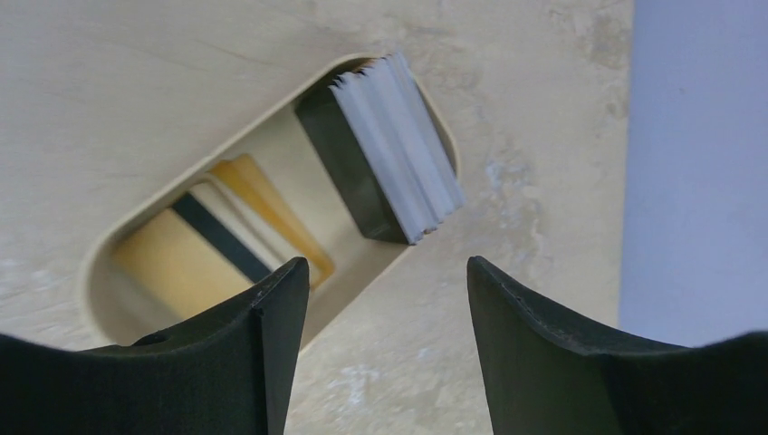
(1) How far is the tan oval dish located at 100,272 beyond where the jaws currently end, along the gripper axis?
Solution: It's 1.9 cm.
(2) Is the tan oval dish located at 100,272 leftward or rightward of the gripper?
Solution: The tan oval dish located at 100,272? left.
